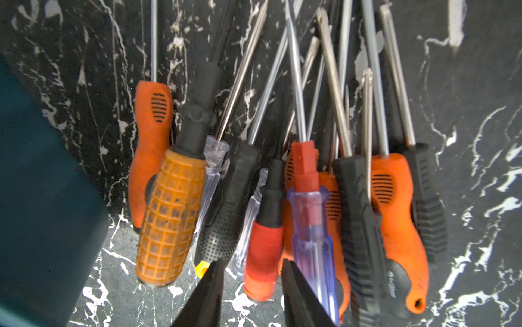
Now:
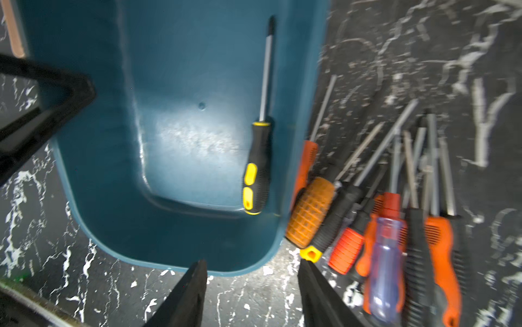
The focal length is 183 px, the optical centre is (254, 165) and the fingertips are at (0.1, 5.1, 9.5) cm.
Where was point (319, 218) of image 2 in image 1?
[177, 229]
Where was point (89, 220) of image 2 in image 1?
out of view
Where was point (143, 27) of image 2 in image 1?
out of view
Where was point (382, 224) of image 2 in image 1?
[297, 202]
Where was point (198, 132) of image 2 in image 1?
out of view
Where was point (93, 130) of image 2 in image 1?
out of view
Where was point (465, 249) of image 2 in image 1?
[433, 193]
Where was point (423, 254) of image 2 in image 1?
[366, 235]
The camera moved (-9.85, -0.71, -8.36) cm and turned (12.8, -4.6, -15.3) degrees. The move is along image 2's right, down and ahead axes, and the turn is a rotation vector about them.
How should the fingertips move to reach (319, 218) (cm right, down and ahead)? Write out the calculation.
In image 1: (177, 229)
Lens distortion: small
Corrected for the turn = (177, 229) rotated by (-12.8, 4.6, 15.3) degrees = (167, 253)
Disparity in x = 167 - 319 = -152 px
Pixels from centre = 167 - 254 = -87 px
Depth = (focal length * move right - pixels from centre * move ahead) / disparity = (183 * (-9.85) - (-87) * (-8.36)) / (-152) = (-1802.55 - 727.32) / (-152) = -2529.87 / (-152) = 16.6 cm
Right of the camera ≈ 5.9 cm
Down from the camera ≈ 4.5 cm
From the fingertips = (right, down, depth) - fingertips = (5.9, 4.5, 16.6) - (0.1, 5.1, 9.5) = (5.8, -0.6, 7.1) cm
Is that point where the fingertips would close? no
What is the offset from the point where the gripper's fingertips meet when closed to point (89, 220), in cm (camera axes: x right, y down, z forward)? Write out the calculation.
In image 1: out of view, so can't triangulate
Depth by eye ≈ 15.7 cm
Right of the camera ≈ -14.2 cm
Down from the camera ≈ 4.4 cm
From the fingertips = (right, down, depth) - fingertips = (-14.2, 4.4, 15.7) - (0.1, 5.1, 9.5) = (-14.3, -0.7, 6.2) cm
Is that point where the fingertips would close? no
